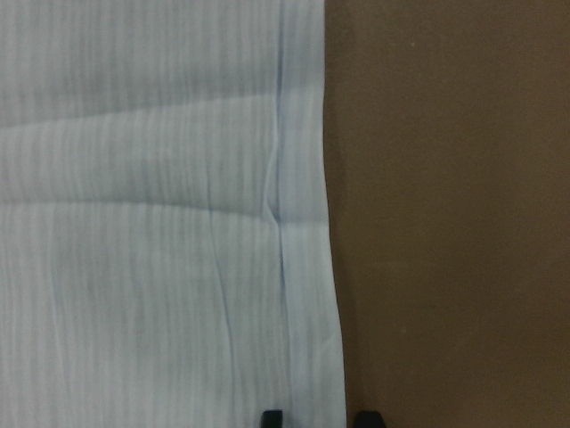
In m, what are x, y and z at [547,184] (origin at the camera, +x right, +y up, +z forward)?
(0.092, 0.010, 0.145)

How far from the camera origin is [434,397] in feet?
0.485

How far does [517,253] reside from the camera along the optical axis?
0.479ft

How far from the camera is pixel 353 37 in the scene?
14.5 cm

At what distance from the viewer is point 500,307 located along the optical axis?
0.147 meters

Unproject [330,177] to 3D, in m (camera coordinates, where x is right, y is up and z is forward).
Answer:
(0.016, 0.012, 0.146)

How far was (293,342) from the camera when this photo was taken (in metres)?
0.147

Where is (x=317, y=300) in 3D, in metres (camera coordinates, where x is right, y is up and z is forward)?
(0.011, -0.031, 0.146)

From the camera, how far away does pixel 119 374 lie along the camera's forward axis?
148mm

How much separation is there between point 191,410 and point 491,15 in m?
0.176

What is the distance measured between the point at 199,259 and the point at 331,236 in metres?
0.047

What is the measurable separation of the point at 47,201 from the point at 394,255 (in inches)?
4.92

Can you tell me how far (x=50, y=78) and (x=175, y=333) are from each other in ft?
0.331

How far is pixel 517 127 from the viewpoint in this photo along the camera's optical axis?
0.145 m

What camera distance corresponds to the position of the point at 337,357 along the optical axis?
14.7cm

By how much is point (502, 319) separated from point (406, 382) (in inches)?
1.62

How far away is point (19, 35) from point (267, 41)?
0.291 ft

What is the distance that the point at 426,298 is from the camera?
0.482 ft
